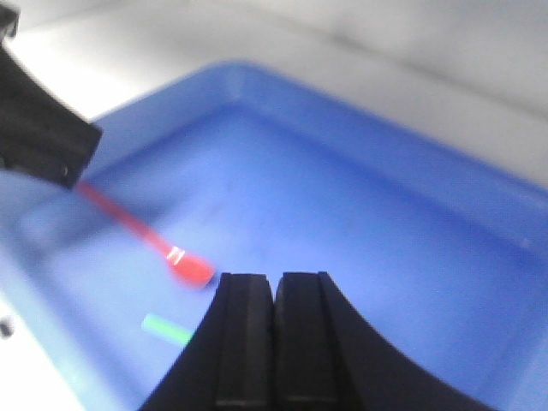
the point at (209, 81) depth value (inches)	14.6
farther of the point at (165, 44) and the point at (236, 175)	point at (165, 44)
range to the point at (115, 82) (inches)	16.6
